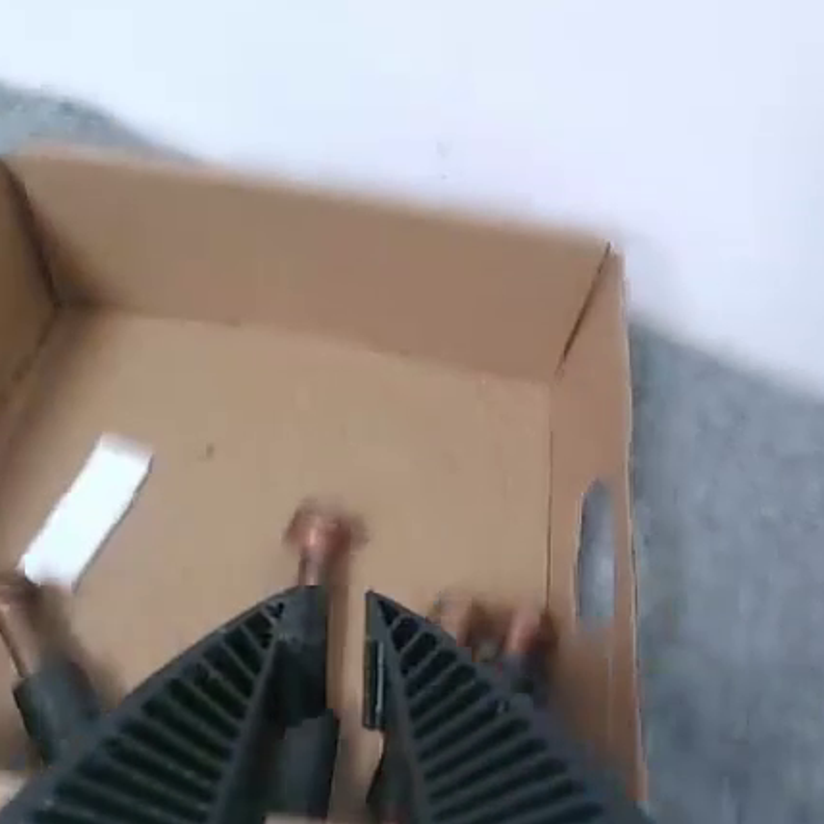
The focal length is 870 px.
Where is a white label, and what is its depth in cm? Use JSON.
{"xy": [87, 511], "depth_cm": 26.6}
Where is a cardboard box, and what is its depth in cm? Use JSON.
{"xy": [303, 241], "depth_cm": 27.9}
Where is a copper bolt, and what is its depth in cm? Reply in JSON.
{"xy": [318, 530], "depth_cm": 25.6}
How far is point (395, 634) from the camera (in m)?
0.12
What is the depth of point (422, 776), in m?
0.09
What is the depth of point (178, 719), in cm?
9.7
